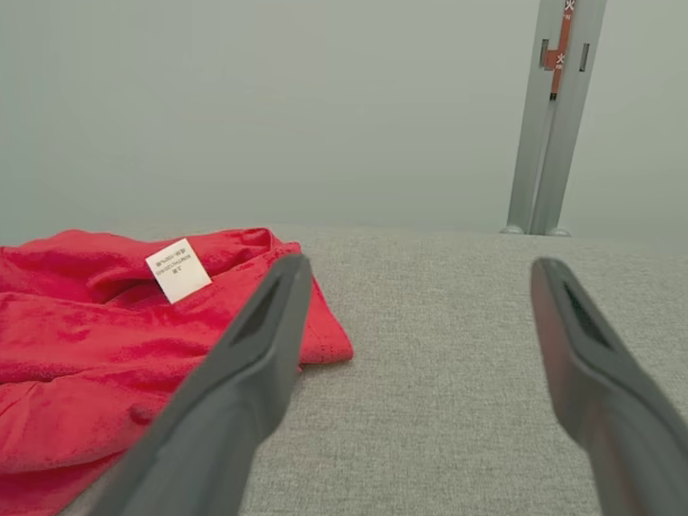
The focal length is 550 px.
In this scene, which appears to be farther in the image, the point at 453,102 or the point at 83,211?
the point at 83,211

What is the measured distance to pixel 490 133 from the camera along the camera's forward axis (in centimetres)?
71.5

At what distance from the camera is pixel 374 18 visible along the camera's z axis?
2.169ft

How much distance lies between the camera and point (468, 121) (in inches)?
27.96

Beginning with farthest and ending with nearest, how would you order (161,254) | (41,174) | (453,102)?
(41,174) → (453,102) → (161,254)

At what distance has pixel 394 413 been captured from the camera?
0.924 feet

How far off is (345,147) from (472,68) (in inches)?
7.69

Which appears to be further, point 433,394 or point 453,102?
point 453,102

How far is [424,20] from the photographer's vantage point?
65.7cm

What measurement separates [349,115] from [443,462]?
0.547 metres

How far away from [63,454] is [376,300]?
20.0 centimetres

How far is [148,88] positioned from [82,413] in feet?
1.906

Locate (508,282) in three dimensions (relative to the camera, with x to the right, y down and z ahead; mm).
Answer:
(120, 18, 390)

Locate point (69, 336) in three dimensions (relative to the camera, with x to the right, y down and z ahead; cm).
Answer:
(-14.3, 4.1, 30.0)

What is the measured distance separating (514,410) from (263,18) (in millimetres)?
574

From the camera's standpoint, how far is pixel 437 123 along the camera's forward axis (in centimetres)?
71.4

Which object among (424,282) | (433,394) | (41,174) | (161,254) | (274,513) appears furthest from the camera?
(41,174)

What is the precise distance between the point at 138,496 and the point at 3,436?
0.196 meters

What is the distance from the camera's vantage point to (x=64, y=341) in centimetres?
29.8

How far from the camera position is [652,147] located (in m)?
0.701

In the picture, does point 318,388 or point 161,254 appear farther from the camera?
point 161,254

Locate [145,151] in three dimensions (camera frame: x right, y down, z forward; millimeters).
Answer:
(-268, -146, 771)

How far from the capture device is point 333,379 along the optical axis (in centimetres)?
30.3
